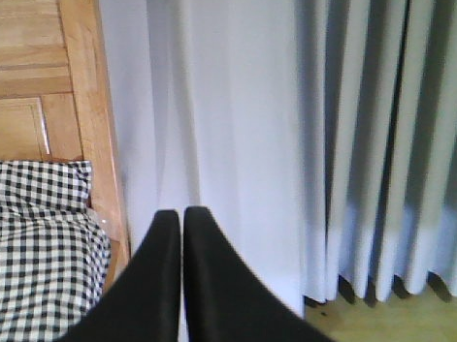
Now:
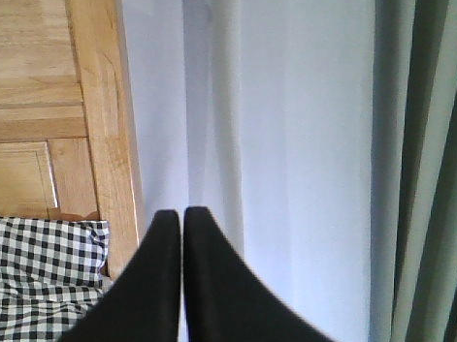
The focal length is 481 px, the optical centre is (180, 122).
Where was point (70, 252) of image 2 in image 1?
[60, 185]
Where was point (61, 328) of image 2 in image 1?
[57, 233]
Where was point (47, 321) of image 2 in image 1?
[46, 228]
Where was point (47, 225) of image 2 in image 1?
[41, 165]
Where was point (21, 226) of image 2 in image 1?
[20, 166]
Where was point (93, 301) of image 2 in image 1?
[80, 220]
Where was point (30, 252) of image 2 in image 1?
[28, 185]
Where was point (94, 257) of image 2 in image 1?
[80, 189]
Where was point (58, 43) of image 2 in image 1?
[48, 16]
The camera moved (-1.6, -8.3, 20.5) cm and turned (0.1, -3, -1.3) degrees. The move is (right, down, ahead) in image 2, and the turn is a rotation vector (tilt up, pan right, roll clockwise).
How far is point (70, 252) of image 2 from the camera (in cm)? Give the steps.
Same point in image 1: (60, 185)
Lens distortion: small
With the camera's turn undone = (60, 185) rotated by (-0.1, 3, 1.3) degrees = (85, 183)
Parallax in y = 183 - 252 = -69 px
Pixels from centre = 183 - 122 = 61 px
Depth = (focal length * move down - pixels from centre * move ahead) / parallax = (481 * (-8.3) - 61 * 20.5) / (-69) = (-3992.3 - 1250.5) / (-69) = -5242.8 / (-69) = 76.0 cm
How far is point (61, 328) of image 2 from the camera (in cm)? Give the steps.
Same point in image 1: (57, 233)
Lens distortion: small
With the camera's turn undone = (57, 233) rotated by (-0.1, 3, 1.3) degrees = (81, 230)
Parallax in y = 230 - 328 = -98 px
Pixels from centre = 230 - 122 = 108 px
Depth = (focal length * move down - pixels from centre * move ahead) / parallax = (481 * (-8.3) - 108 * 20.5) / (-98) = (-3992.3 - 2214) / (-98) = -6206.3 / (-98) = 63.3 cm
